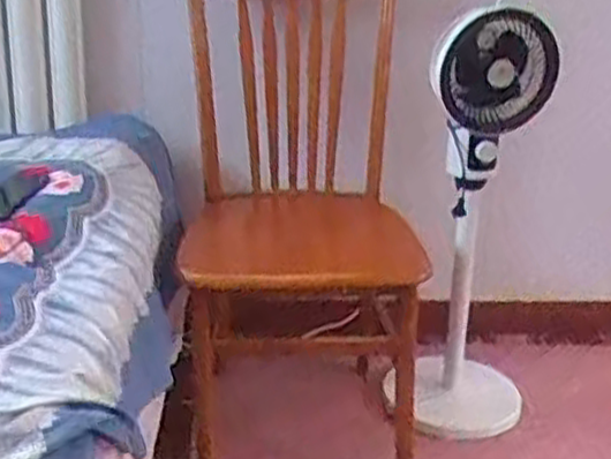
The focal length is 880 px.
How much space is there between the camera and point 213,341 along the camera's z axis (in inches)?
71.93

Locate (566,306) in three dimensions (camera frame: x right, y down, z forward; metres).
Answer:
(0.604, 0.177, 2.084)

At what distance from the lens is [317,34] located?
197.8 centimetres

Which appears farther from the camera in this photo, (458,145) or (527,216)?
(527,216)

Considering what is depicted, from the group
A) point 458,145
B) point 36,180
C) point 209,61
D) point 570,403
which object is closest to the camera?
point 36,180

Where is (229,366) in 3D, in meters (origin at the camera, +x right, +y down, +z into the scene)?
(-0.157, 0.284, 1.839)

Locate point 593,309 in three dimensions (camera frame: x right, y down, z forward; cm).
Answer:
(67.8, 18.9, 212.5)

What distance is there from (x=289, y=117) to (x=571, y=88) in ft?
2.157

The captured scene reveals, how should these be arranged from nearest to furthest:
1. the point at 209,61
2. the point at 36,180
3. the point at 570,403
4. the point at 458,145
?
the point at 36,180 → the point at 458,145 → the point at 570,403 → the point at 209,61

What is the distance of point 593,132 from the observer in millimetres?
2049

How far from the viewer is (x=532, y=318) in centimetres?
202.8

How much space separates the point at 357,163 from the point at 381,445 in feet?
2.327

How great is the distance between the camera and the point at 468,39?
1493 mm

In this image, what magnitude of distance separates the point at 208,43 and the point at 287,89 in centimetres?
25.7

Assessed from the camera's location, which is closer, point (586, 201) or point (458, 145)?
point (458, 145)

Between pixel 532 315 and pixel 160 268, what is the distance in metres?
0.877

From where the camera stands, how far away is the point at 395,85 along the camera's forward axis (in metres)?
2.037

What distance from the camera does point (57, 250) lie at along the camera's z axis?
4.219 feet

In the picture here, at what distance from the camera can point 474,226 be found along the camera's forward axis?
6.201ft

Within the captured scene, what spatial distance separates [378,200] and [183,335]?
0.571 m

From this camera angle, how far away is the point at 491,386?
6.148ft

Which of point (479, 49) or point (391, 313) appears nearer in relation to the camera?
point (479, 49)

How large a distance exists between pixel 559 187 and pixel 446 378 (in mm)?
502
